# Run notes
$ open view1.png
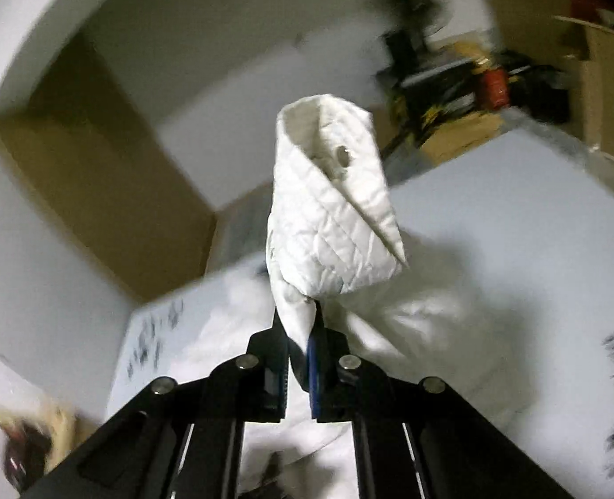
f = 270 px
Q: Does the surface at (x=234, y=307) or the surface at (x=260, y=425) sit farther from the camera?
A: The surface at (x=234, y=307)
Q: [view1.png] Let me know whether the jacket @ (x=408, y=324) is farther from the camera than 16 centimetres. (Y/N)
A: Y
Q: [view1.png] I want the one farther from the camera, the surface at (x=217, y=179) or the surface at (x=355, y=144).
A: The surface at (x=217, y=179)
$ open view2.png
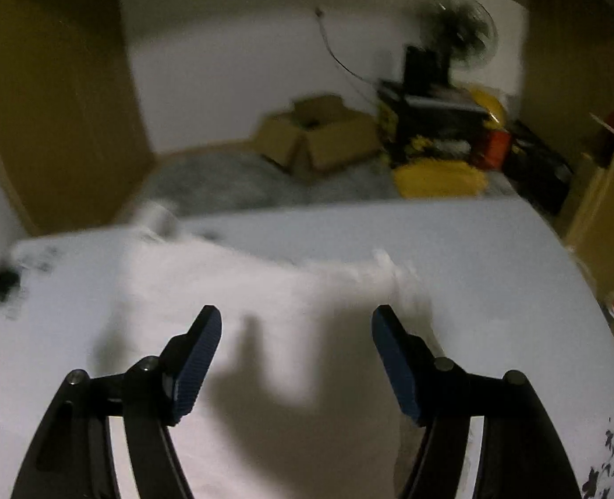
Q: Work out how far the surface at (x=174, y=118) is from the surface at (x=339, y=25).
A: 108.3 centimetres
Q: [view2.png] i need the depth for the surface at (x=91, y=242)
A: 43.7 centimetres
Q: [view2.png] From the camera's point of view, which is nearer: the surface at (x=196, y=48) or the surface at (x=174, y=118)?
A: The surface at (x=196, y=48)
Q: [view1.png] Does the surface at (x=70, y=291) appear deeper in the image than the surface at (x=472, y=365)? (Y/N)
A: Y
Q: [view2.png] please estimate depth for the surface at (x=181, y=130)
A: 142.1 centimetres
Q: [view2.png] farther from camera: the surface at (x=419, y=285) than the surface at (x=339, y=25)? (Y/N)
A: N
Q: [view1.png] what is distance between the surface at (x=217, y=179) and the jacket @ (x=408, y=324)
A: 164.5 centimetres
